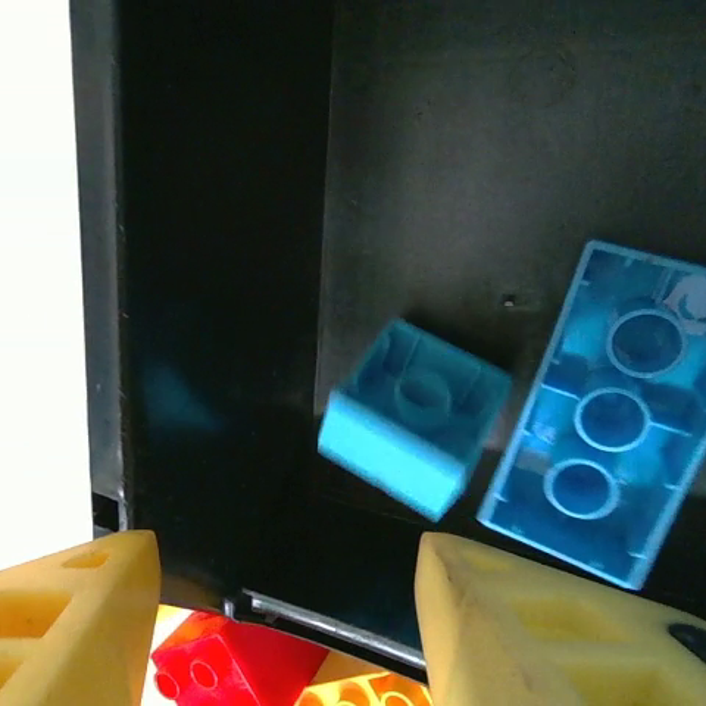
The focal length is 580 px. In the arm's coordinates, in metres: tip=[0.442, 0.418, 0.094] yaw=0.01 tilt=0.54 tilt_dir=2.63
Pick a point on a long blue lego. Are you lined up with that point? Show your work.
Long blue lego: at (614, 427)
Going straight down, the gripper lands at: (367, 474)
Error right in the image ≈ 0.046 m
Error up in the image ≈ 0.017 m
Image right, in the arm's axes = (cos(yaw), sin(yaw)) = (cos(0.01), sin(0.01)) = (1.000, 0.010)
Image up, in the arm's axes = (-sin(yaw), cos(yaw)) = (-0.010, 1.000)
Move = error right × image right + error up × image up = 0.046 × (1.000, 0.010) + 0.017 × (-0.010, 1.000) = (0.046, 0.017) m
Target = tip + move = (0.442, 0.418) + (0.046, 0.017) = (0.488, 0.435) m
Length of the move = √(0.046² + 0.017²) = 0.049 m
Lined up (within 0.02 m)? 0.049 ≥ 0.02, so no
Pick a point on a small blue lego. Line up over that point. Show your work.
Small blue lego: at (415, 416)
Going straight down, the gripper lands at: (367, 474)
Error right in the image ≈ 0.009 m
Error up in the image ≈ 0.014 m
Image right, in the arm's axes = (cos(yaw), sin(yaw)) = (cos(0.01), sin(0.01)) = (1.000, 0.010)
Image up, in the arm's axes = (-sin(yaw), cos(yaw)) = (-0.010, 1.000)
Move = error right × image right + error up × image up = 0.009 × (1.000, 0.010) + 0.014 × (-0.010, 1.000) = (0.009, 0.014) m
Target = tip + move = (0.442, 0.418) + (0.009, 0.014) = (0.451, 0.432) m
Length of the move = √(0.009² + 0.014²) = 0.017 m
Already lined up (within 0.02 m)? 0.017 < 0.02, so yes
